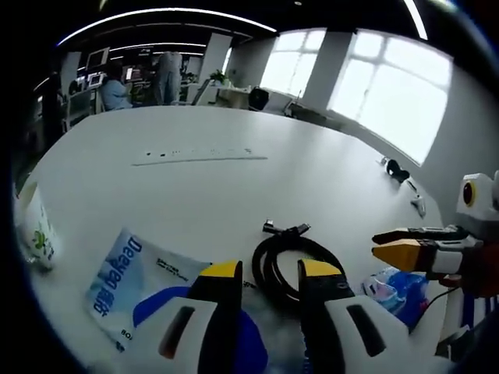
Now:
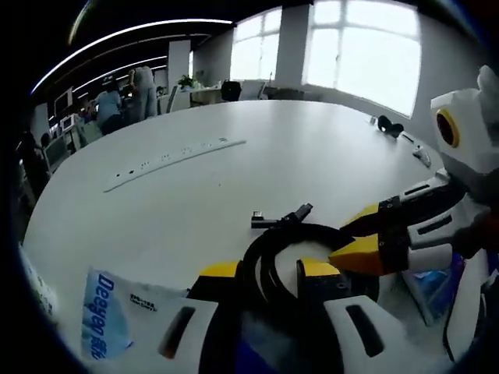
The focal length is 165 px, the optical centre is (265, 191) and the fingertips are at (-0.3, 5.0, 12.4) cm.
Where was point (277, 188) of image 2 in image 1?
[286, 205]
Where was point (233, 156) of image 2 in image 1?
[254, 167]
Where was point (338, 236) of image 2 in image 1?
[327, 253]
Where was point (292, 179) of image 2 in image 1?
[300, 200]
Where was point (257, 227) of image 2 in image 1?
[267, 232]
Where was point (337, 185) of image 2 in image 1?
[335, 215]
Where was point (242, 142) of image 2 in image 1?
[264, 158]
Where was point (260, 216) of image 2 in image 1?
[271, 223]
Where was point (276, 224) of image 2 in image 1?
[282, 232]
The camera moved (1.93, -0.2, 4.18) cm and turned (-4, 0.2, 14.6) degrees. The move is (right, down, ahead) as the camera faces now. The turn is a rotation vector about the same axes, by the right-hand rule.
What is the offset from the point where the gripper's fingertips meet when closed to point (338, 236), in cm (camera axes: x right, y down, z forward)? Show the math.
Same point in image 1: (327, 253)
Lens distortion: too large to triangulate
Depth by eye ~ 14.0 cm
Right of the camera ~ 6.8 cm
Down from the camera ~ 4.2 cm
From the fingertips = (right, down, depth) - fingertips = (6.8, 4.2, 14.0) - (-0.3, 5.0, 12.4) = (7.1, -0.8, 1.6) cm
Is that point where the fingertips would close? no
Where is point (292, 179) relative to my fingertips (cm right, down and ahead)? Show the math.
Same point in image 1: (300, 200)
Lens distortion: small
Corrected for the turn = (300, 200) rotated by (4, -0.2, -14.6) degrees = (299, 180)
Disparity in x = 299 - 292 = 7 px, too small to triangulate
Depth by eye ~ 22.7 cm
Right of the camera = (x - centre x) * depth / focal length = (292 - 265) * 22.7 / 165 = 3.7 cm
Down from the camera = (y - centre y) * depth / focal length = (179 - 191) * 22.7 / 165 = -1.7 cm
From the fingertips = (right, down, depth) - fingertips = (3.7, -1.7, 22.7) - (-0.3, 5.0, 12.4) = (4.0, -6.7, 10.3) cm
Is that point where the fingertips would close? no
